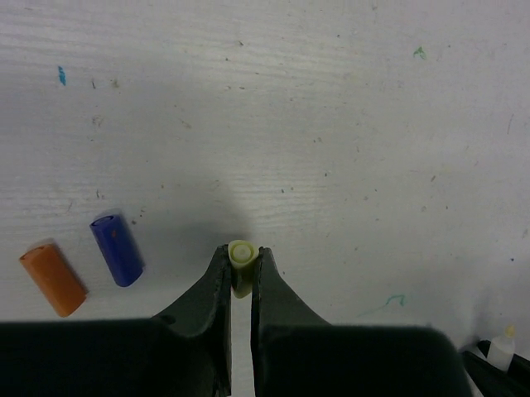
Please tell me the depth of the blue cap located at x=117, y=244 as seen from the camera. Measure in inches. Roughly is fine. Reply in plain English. Its depth is about 5 inches.
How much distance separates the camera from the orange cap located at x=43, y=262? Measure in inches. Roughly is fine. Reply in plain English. It's roughly 5 inches from the lens.
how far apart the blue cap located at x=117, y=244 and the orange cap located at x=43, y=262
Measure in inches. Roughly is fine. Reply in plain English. That's roughly 1 inch.
